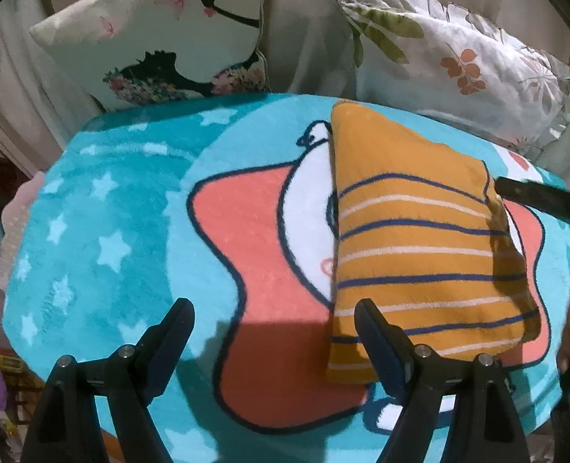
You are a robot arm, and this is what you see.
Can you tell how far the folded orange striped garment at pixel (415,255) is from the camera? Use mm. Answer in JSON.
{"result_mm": 155}
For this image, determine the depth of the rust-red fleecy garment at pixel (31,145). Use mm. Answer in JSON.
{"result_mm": null}
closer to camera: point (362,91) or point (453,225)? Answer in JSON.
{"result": "point (453,225)"}
